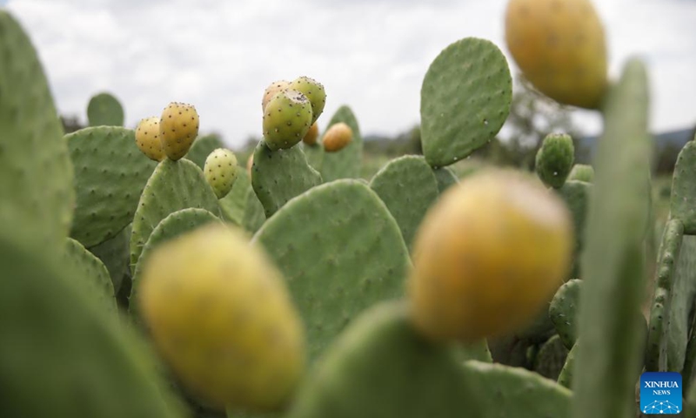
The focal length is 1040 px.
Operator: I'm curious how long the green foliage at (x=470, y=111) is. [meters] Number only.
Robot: 0.2
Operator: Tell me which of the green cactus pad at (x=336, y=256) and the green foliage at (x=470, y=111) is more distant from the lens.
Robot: green foliage
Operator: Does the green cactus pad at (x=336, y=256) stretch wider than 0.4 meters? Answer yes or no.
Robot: No.
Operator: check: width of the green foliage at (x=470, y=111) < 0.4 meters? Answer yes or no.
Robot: Yes.
